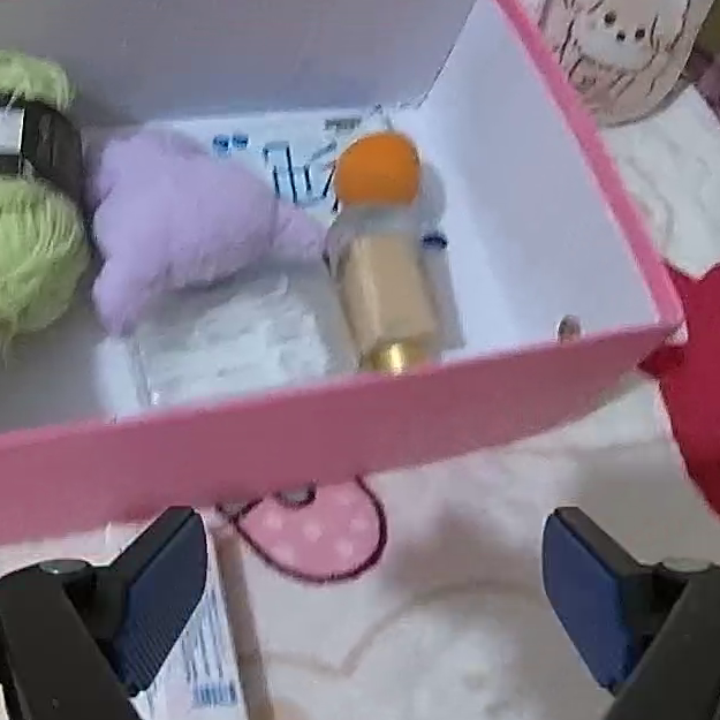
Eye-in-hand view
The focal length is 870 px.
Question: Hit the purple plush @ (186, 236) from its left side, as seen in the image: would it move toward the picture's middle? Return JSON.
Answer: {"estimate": "yes"}

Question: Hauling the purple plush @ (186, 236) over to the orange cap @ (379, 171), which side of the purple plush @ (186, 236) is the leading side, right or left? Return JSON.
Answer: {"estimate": "right"}

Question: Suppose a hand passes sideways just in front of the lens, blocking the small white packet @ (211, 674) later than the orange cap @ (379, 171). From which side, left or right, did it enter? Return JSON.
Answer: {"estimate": "right"}

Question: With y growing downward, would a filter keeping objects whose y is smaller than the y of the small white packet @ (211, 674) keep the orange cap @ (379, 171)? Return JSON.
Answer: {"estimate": "yes"}

